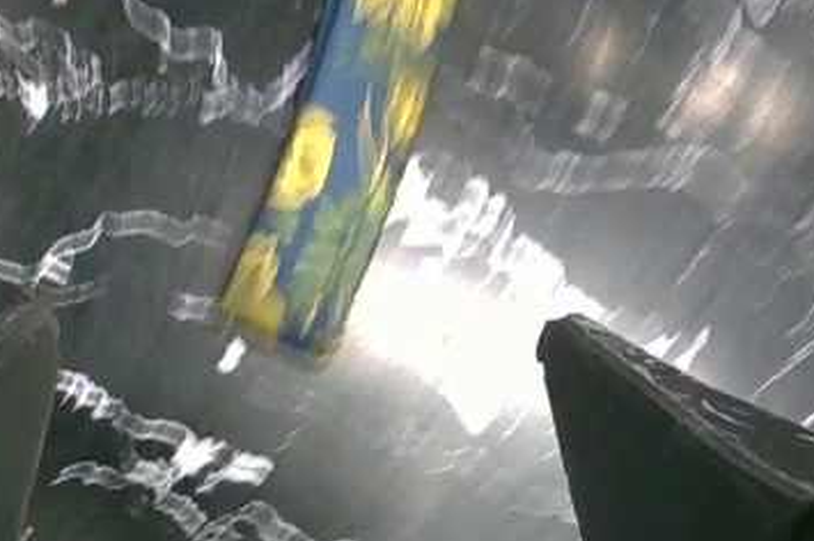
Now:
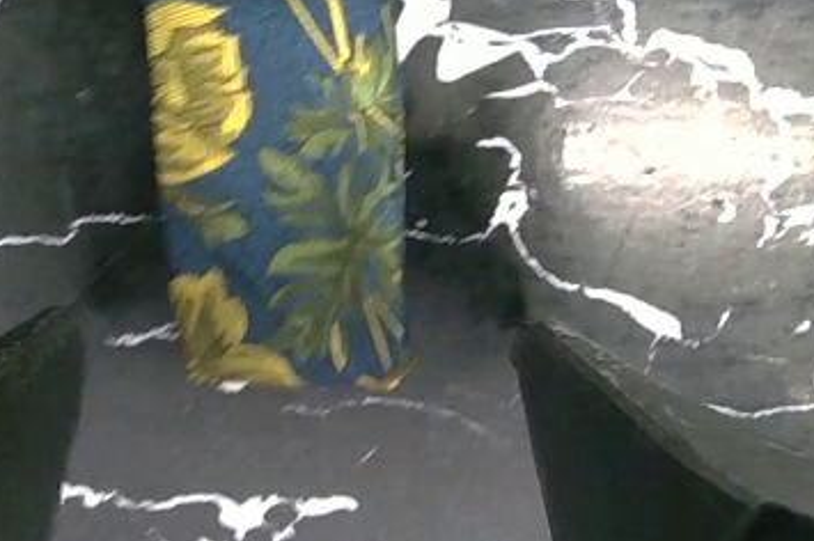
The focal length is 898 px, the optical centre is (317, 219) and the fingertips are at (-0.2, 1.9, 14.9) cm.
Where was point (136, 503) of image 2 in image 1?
[131, 414]
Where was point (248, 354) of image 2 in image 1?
[267, 301]
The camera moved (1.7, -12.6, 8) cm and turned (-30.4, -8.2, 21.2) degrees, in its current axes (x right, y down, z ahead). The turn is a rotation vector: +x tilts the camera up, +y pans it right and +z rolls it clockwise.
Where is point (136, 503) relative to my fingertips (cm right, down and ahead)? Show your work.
Match in image 1: (131, 414)
Lens distortion: small
Without the rotation = (131, 414) rotated by (30.4, 8.2, -21.2) degrees = (254, -33)
Parallax in y = -33 − 503 = -536 px
Pixels from centre = -33 − 219 = -252 px
Depth = (focal length × move down − pixels from centre × move ahead) ÷ parallax = (898 × (-12.6) − (-252) × 8) ÷ (-536) = (-11314.8 − (-2016)) ÷ (-536) = -9298.8 ÷ (-536) = 17.3 cm
Right of the camera = (x − centre x) × depth ÷ focal length = (136 − 317) × 17.3 ÷ 898 = -3.5 cm
Down from the camera = (y − centre y) × depth ÷ focal length = (503 − 219) × 17.3 ÷ 898 = 5.5 cm
From the fingertips = (right, down, depth) − fingertips = (-3.5, 5.5, 17.3) − (-0.2, 1.9, 14.9) = (-3.3, 3.6, 2.4) cm
Between the fingers? no
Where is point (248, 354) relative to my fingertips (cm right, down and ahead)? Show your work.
Match in image 1: (267, 301)
Lens distortion: small
Without the rotation = (267, 301) rotated by (30.4, 8.2, -21.2) degrees = (338, -204)
Parallax in y = -204 − 354 = -558 px
Pixels from centre = -204 − 219 = -423 px
Depth = (focal length × move down − pixels from centre × move ahead) ÷ parallax = (898 × (-12.6) − (-423) × 8) ÷ (-558) = (-11314.8 − (-3384)) ÷ (-558) = -7930.8 ÷ (-558) = 14.2 cm
Right of the camera = (x − centre x) × depth ÷ focal length = (248 − 317) × 14.2 ÷ 898 = -1.1 cm
Down from the camera = (y − centre y) × depth ÷ focal length = (354 − 219) × 14.2 ÷ 898 = 2.1 cm
From the fingertips = (right, down, depth) − fingertips = (-1.1, 2.1, 14.2) − (-0.2, 1.9, 14.9) = (-0.9, 0.2, -0.7) cm
Between the fingers? yes
